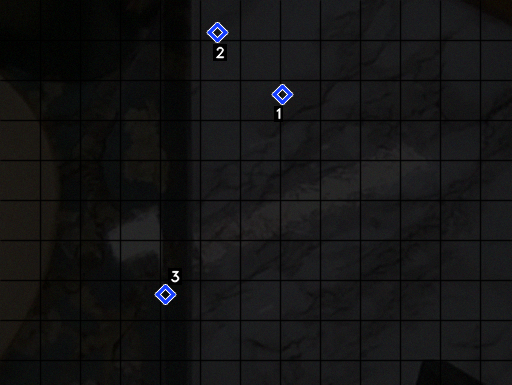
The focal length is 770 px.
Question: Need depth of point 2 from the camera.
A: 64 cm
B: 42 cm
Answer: B

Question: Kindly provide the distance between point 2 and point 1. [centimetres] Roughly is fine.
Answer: 5 cm

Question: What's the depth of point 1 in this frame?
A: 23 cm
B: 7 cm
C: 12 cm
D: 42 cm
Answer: D

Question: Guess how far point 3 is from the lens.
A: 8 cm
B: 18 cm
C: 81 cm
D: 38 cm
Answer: D

